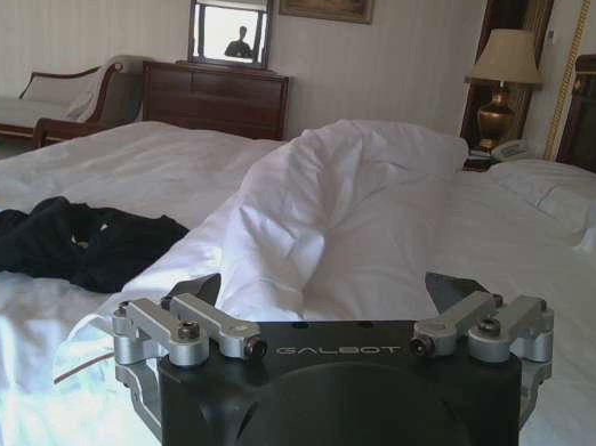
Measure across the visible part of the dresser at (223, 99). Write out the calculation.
Physical size ≈ 112.0 cm
Opposite edges: (144, 91), (286, 107)
Size in the image = √((286 - 144)² + (107 - 91)²) = 143 px
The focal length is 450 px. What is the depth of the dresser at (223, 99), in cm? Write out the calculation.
Distance = focal length × physical size / size in the image = 450 × 112.0 / 143 = 352.4 cm
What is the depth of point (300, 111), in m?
3.969
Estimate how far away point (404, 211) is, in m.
0.921
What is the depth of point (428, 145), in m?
1.341
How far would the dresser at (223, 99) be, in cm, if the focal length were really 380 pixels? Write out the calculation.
Distance = focal length × physical size / size in the image = 380 × 112.0 / 143 = 297.6 cm
